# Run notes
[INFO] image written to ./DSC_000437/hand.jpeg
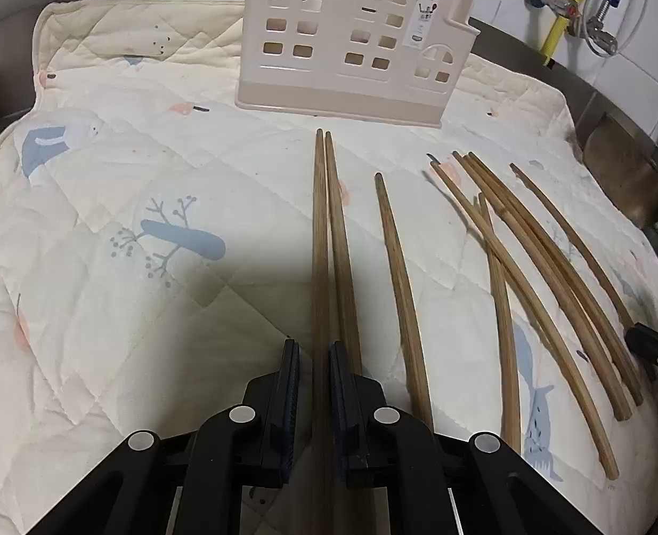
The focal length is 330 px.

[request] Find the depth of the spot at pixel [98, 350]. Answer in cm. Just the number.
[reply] 10.4
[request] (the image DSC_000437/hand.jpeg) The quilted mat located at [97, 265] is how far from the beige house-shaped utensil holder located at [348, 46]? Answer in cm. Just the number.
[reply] 21.7
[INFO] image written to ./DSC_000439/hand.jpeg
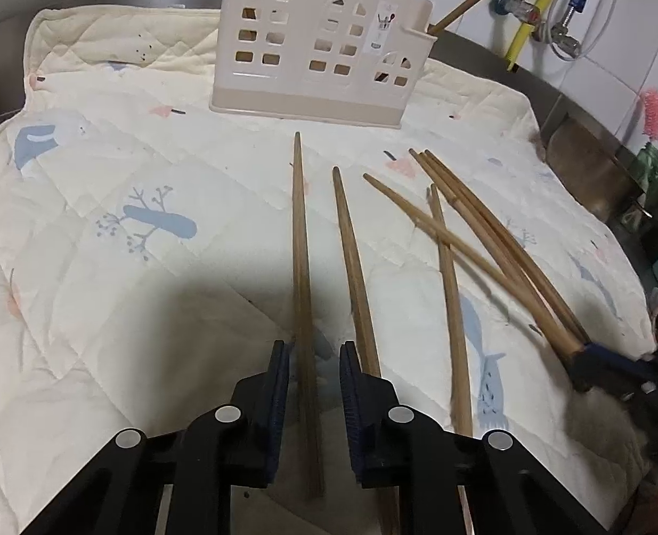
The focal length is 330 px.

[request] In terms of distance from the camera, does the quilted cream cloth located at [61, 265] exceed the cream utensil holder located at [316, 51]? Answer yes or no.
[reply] No
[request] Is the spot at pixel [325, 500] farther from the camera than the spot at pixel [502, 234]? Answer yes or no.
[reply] No
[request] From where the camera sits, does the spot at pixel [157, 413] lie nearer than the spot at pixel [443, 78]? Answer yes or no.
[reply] Yes
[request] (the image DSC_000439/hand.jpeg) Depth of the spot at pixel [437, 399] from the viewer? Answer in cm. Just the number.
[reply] 13.8
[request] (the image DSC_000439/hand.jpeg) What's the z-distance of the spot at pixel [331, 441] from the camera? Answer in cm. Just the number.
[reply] 11.5
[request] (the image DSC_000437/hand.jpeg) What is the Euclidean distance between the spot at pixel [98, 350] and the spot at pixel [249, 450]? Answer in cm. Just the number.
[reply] 8.1
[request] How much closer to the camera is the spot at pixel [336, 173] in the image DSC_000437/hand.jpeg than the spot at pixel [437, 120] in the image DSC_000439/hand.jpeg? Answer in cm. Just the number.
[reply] 17.1
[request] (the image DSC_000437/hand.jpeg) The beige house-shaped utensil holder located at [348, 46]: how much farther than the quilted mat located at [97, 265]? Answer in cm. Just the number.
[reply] 7.6
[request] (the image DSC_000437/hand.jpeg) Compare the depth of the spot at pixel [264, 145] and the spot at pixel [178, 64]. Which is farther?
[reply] spot at pixel [178, 64]
